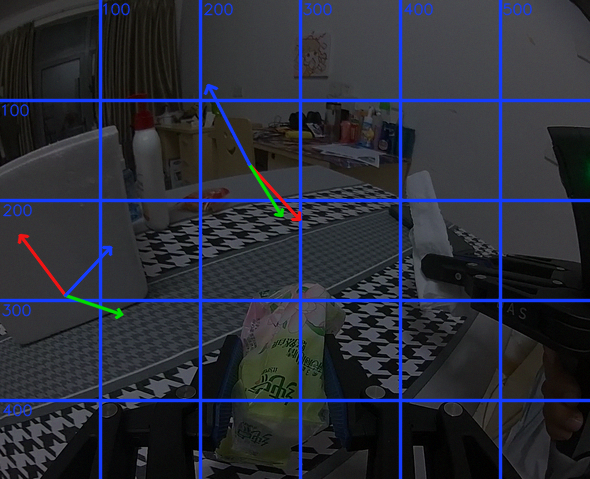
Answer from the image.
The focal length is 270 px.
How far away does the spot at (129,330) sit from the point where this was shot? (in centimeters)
19.1 cm

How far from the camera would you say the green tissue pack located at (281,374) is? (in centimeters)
8.7 cm

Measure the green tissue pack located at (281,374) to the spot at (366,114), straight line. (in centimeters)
132.6 cm

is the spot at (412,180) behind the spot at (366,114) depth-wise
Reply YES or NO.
NO

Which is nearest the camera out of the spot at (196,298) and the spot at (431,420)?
The spot at (431,420)

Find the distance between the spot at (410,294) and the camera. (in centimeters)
26.9 cm

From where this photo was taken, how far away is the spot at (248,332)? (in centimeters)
11.8 cm

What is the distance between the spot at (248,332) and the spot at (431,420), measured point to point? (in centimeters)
8.8 cm

